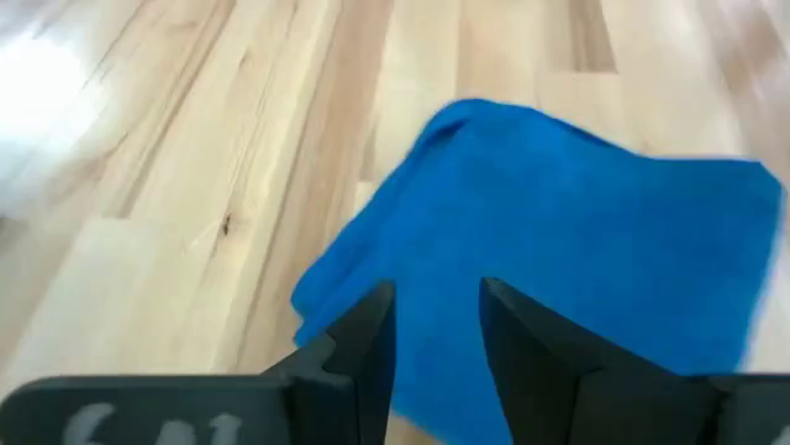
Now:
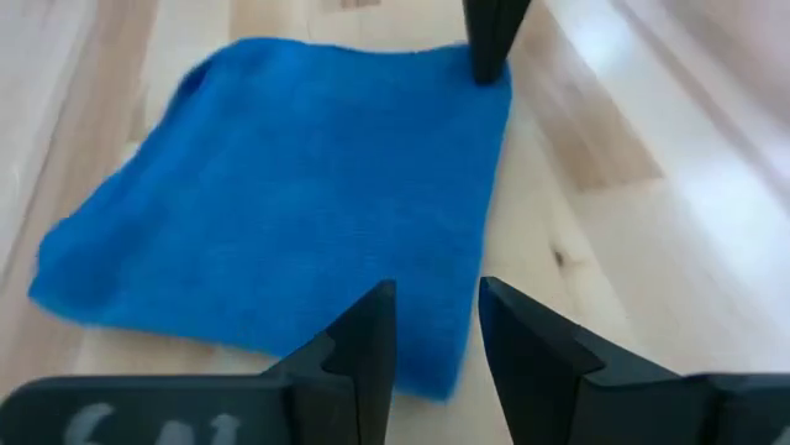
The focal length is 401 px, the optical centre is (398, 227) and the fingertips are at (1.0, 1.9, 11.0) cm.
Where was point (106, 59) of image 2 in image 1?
[341, 80]
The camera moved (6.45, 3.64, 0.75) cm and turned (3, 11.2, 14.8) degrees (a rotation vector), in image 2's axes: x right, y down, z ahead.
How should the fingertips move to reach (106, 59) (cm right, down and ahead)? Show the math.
Same point in image 1: (341, 80)
Lens distortion: small
With the camera's turn undone = (341, 80) rotated by (-3, -11.2, -14.8) degrees = (225, 126)
Shift in x = 225 - 106 = 119 px
Pixels from centre = 225 - 398 = -173 px
Depth = (focal length * move right - pixels from centre * move ahead) / shift = (401 * 6.45 - (-173) * 0.75) / 119 = (2586.45 - (-129.75)) / 119 = 2716.2 / 119 = 22.8 cm
Right of the camera: about -16.8 cm
Down from the camera: about -9.7 cm
Offset = (right, down, depth) - fingertips = (-16.8, -9.7, 22.8) - (1.0, 1.9, 11.0) = (-17.8, -11.6, 11.8) cm
Between the fingers? no
